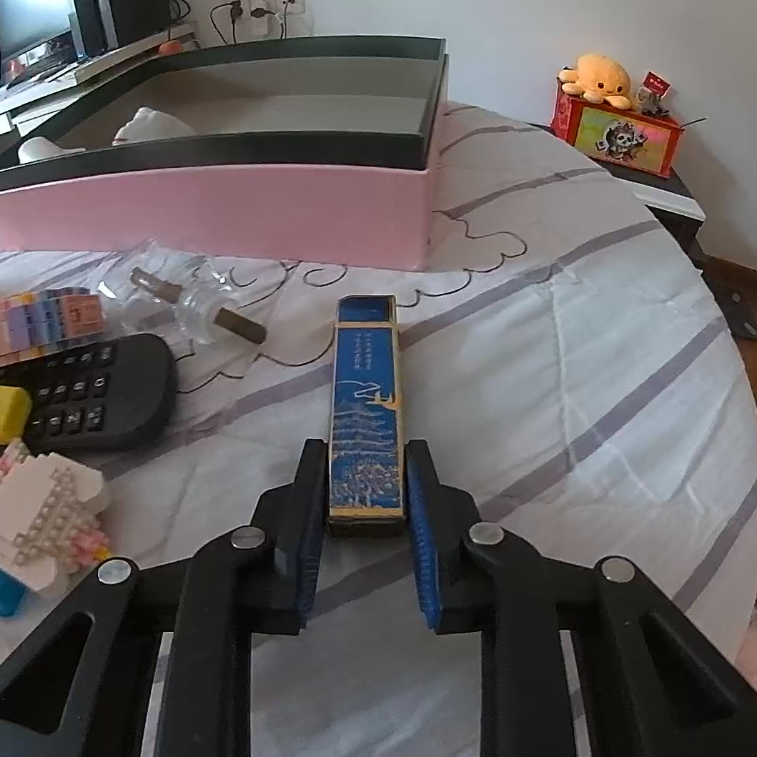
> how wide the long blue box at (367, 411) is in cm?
1.9
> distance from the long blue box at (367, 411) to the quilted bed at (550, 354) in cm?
7.0
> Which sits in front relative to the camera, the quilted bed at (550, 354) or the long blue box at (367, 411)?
long blue box
